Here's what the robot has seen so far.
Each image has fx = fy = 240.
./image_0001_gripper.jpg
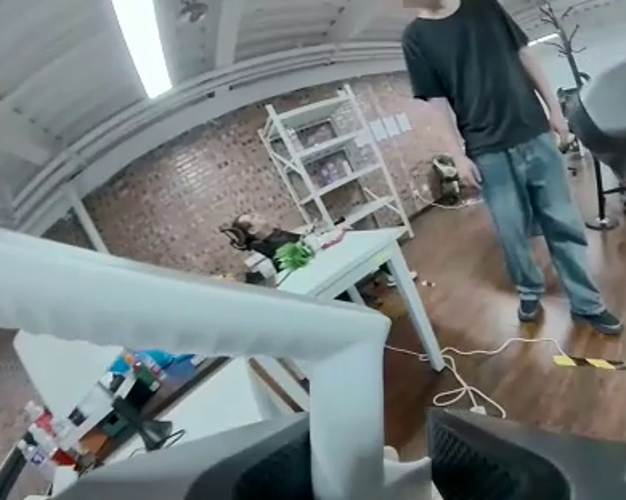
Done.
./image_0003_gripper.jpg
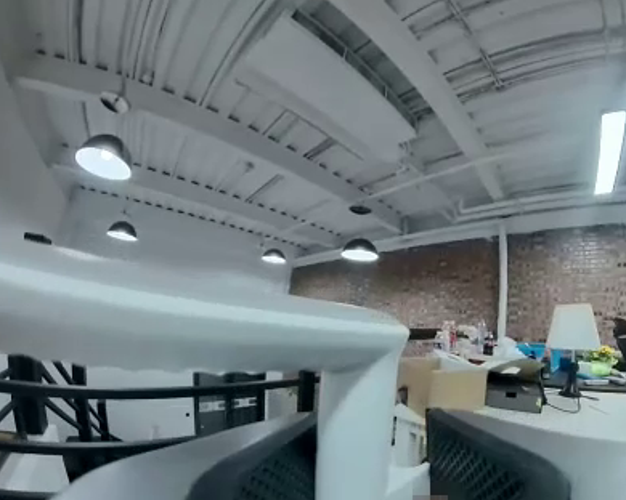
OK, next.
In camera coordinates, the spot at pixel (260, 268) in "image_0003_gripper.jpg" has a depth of 5.83 m.
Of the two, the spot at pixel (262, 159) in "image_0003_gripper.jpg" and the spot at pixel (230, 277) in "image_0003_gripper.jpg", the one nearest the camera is the spot at pixel (262, 159) in "image_0003_gripper.jpg".
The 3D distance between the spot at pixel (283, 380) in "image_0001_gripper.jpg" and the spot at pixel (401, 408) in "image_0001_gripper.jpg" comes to 0.64 m.
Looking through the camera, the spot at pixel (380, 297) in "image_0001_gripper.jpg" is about 2.02 m away.
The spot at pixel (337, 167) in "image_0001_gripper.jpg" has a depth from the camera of 2.81 m.
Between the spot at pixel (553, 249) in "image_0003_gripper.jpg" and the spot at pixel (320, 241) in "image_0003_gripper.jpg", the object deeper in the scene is the spot at pixel (320, 241) in "image_0003_gripper.jpg".
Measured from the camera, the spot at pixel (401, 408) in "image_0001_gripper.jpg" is 0.96 m away.
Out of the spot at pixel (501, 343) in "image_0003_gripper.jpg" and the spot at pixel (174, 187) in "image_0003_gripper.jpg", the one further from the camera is the spot at pixel (174, 187) in "image_0003_gripper.jpg".
